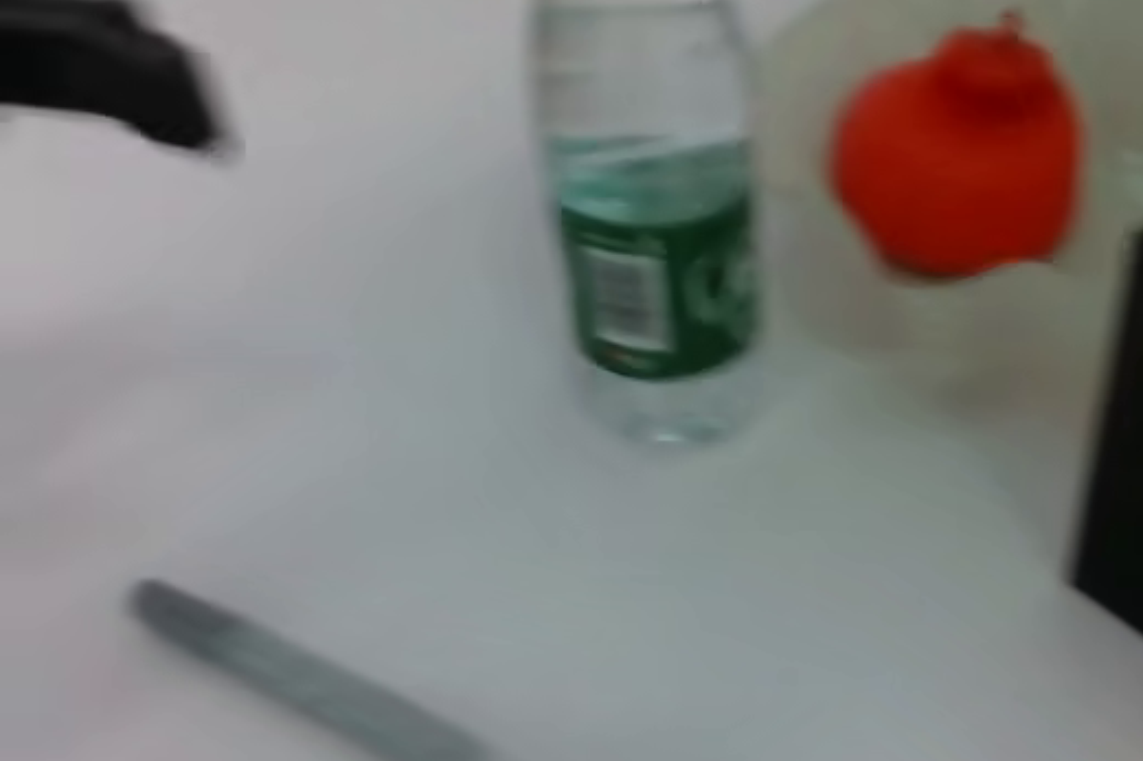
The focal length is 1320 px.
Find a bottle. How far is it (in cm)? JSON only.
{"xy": [641, 60], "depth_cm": 33.6}
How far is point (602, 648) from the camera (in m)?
0.354
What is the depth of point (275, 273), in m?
0.488
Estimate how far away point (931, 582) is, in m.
0.367
